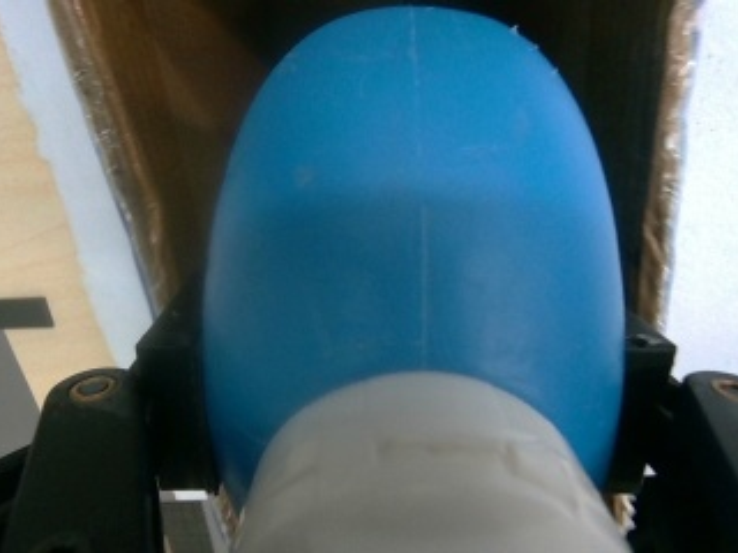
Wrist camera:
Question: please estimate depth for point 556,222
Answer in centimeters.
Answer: 7.0 cm

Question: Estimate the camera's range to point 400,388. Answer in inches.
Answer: 2.4 in

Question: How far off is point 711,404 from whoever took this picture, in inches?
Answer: 2.8 in

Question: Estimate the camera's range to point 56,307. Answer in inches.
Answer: 11.9 in

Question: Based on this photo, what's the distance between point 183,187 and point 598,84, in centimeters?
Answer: 8.5 cm

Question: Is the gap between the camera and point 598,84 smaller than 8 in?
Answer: Yes

